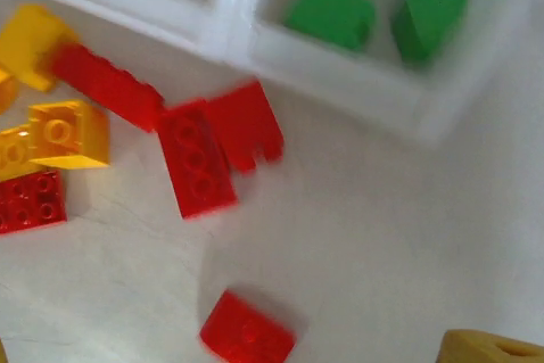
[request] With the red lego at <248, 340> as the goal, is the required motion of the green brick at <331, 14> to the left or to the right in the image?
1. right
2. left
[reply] 2.
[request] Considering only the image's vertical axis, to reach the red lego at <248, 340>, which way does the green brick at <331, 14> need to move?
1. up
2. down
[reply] 2.
